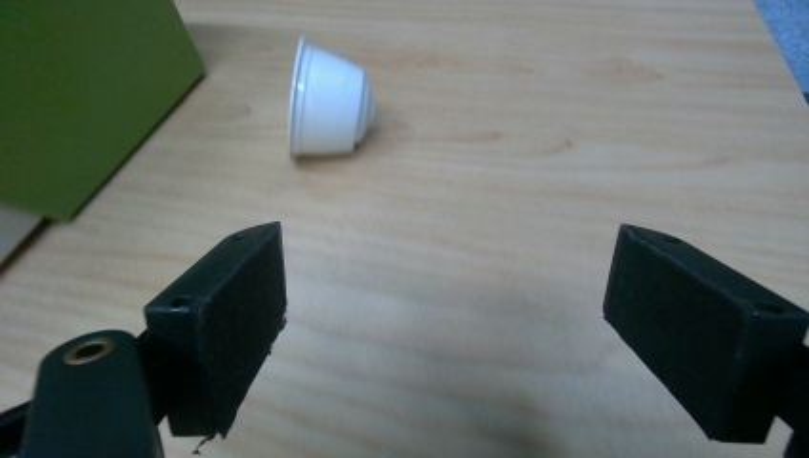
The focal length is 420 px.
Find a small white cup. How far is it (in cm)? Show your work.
Location: (332, 109)
Edge pixels: (329, 153), (335, 56)
Size in pixels = sqrt((335 - 329)^2 + (153 - 56)^2) = 97 px
Physical size ≈ 4.1 cm
Depth = focal length * physical size / size in pixels = 420 * 4.1 / 97 = 17.8 cm
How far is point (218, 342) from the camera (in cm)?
6.6
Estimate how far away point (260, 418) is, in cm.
12.8
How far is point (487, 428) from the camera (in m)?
0.12
